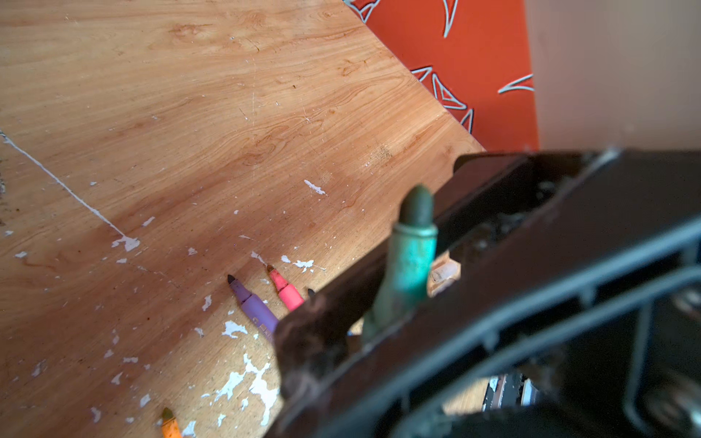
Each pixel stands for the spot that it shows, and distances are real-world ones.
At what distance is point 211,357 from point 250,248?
0.09 m

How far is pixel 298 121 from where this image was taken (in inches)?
13.19

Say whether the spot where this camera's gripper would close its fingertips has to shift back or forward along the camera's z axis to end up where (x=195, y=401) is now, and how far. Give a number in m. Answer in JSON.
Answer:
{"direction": "forward", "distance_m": 0.083}

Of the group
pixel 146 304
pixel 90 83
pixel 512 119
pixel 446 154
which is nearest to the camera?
pixel 146 304

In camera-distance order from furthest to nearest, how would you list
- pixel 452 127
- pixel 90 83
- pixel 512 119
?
pixel 512 119 > pixel 452 127 > pixel 90 83

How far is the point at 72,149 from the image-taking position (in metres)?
0.21

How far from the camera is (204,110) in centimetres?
28.2

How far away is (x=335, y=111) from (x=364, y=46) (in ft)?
0.70

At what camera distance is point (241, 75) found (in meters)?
0.33

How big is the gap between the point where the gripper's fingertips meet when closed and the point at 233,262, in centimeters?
17.4

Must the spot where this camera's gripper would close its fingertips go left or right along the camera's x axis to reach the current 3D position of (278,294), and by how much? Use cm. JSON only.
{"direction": "left", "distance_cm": 7.2}

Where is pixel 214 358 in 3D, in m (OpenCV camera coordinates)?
(-0.111, 0.108, 0.191)

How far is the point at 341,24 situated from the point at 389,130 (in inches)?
10.12

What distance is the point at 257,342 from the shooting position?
20.7 cm

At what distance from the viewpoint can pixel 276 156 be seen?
29.6 cm

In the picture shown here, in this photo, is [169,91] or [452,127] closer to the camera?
[169,91]

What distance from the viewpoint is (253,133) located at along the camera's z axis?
29.6 cm

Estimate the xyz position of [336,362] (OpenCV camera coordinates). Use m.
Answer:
(-0.003, 0.023, 0.040)

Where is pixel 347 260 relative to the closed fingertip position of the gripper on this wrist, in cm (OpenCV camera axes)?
(-0.9, 0.2, 18.1)

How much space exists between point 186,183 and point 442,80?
570 millimetres

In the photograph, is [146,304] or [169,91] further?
[169,91]

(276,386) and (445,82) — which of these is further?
(445,82)

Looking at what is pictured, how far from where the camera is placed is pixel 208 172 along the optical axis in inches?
9.97

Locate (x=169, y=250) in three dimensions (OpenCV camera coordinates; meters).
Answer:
(-0.160, 0.032, 0.210)

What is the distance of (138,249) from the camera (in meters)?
0.20

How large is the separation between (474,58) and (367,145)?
1.152 feet
